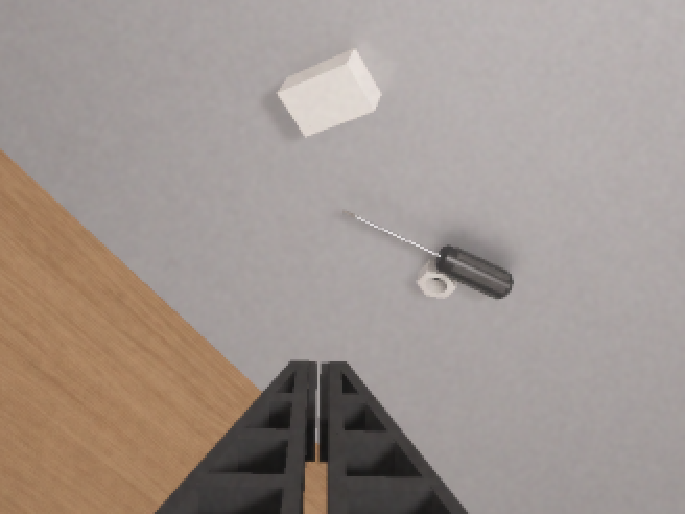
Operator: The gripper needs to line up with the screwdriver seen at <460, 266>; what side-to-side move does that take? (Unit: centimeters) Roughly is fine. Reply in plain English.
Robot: The horizontal offset in the image from the tool tip to the screwdriver seen at <460, 266> is 10 cm right.
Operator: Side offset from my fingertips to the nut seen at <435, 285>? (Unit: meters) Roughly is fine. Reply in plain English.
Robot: Measured sideways from the fingers, the position of the nut seen at <435, 285> is 0.09 m right.
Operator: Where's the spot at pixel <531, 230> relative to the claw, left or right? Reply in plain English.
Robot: Measured against the claw, the spot at pixel <531, 230> lies right.
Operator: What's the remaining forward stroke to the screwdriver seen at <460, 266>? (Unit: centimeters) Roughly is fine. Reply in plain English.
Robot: The fingertips would draw level with the screwdriver seen at <460, 266> after a forward move of 30 cm.
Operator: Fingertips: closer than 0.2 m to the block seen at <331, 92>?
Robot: No.
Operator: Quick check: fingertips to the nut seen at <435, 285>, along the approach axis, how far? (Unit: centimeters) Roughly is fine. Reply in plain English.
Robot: Measured along the approach axis, the fingertips are short of the nut seen at <435, 285> by 32 cm.
